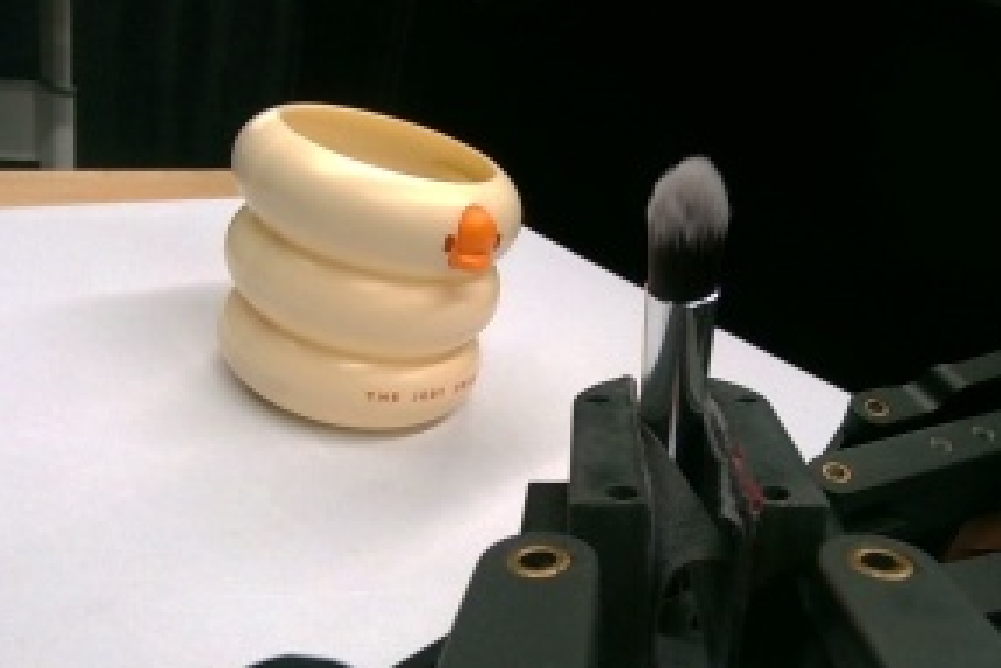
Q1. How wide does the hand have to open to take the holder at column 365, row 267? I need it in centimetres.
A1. 9.5cm

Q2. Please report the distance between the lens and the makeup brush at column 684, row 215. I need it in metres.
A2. 0.089m

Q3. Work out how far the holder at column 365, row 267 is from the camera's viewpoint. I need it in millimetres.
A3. 250mm

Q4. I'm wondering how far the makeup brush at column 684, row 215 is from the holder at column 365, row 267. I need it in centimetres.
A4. 18.4cm

